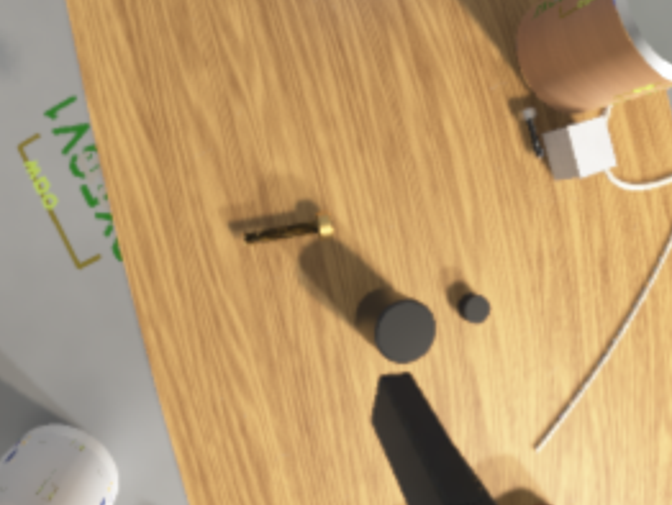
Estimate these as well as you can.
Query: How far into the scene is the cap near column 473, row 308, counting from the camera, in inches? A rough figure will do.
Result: About 12 inches.
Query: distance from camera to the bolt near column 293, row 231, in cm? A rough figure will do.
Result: About 30 centimetres.
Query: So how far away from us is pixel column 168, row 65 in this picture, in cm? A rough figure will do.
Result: About 29 centimetres.
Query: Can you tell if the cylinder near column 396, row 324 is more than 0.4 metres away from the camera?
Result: Nope.
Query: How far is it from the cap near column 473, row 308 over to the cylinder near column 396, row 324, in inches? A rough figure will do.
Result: About 3 inches.
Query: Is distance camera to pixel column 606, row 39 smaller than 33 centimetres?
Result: Yep.
